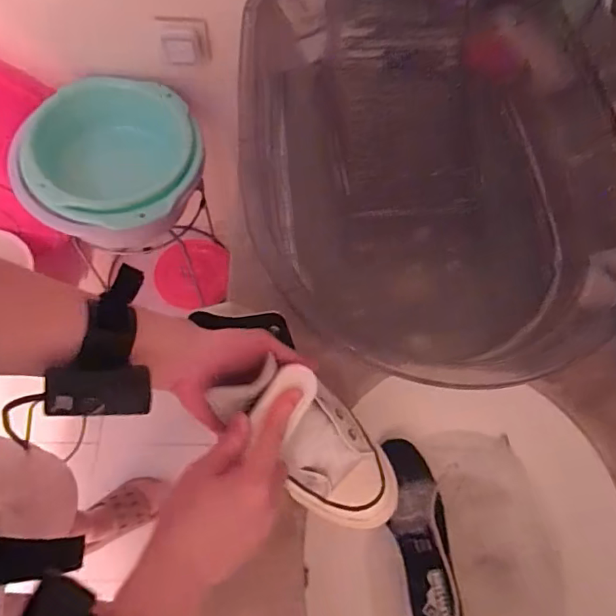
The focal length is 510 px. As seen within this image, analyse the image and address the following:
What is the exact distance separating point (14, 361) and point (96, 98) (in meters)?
0.834

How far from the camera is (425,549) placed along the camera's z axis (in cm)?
62.1

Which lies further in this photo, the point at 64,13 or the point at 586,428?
the point at 64,13

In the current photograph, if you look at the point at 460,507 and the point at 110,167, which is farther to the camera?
the point at 110,167

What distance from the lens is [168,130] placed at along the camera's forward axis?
41.96 inches

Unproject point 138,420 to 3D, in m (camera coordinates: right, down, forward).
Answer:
(-0.416, 0.276, 1.262)

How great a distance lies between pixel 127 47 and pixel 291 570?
1.059 meters

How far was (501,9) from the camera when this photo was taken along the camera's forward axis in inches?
31.24

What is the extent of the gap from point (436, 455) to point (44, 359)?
0.489m

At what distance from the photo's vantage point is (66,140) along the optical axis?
104.0 cm

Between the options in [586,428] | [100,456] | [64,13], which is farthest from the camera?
[100,456]

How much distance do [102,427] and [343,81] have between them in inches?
38.13

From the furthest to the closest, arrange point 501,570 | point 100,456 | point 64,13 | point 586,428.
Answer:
point 100,456
point 64,13
point 501,570
point 586,428

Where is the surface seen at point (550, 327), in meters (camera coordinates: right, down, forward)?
(0.275, 0.022, 0.581)

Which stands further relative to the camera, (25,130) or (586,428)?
(25,130)

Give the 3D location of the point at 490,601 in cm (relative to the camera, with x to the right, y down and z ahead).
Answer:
(22.2, 35.6, 62.3)

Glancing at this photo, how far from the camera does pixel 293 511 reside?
50.6 centimetres

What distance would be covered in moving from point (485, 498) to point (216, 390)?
42.9cm

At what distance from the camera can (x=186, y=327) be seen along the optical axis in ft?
1.423

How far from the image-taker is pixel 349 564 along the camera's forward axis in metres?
0.724

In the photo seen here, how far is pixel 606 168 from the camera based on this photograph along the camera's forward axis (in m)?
0.660

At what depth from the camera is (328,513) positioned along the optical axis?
18.74 inches

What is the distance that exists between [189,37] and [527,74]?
23.08 inches
